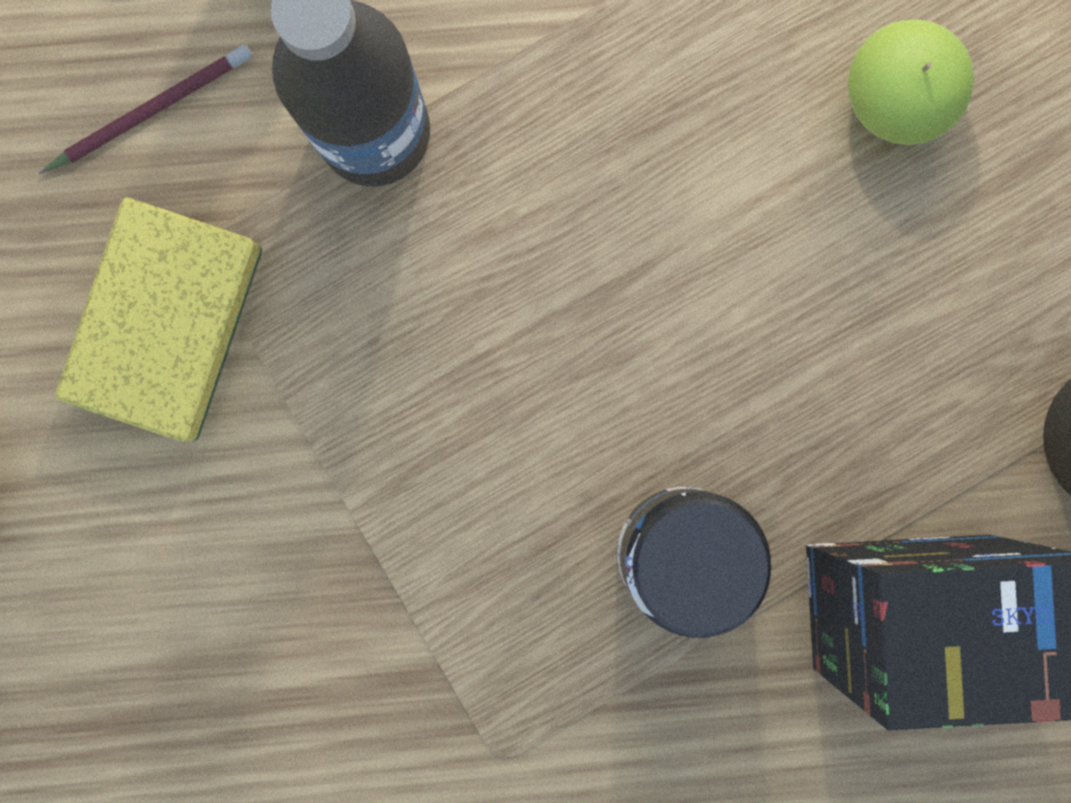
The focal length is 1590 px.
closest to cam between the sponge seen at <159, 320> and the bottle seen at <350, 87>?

the bottle

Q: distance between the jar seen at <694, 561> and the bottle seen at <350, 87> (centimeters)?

26.0 centimetres

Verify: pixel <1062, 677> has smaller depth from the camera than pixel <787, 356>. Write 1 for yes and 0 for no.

1

